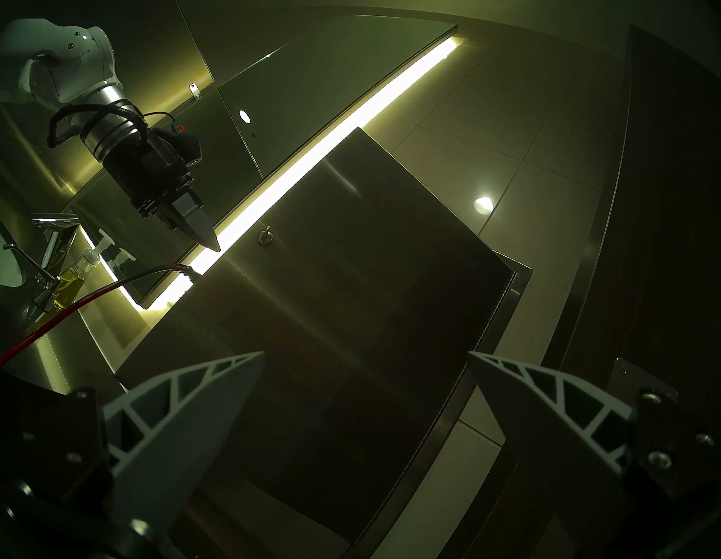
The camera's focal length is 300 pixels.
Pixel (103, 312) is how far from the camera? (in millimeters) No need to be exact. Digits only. 634
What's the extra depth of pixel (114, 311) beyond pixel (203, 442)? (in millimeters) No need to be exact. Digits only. 558
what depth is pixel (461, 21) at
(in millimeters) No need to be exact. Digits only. 1171
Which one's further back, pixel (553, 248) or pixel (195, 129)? pixel (195, 129)
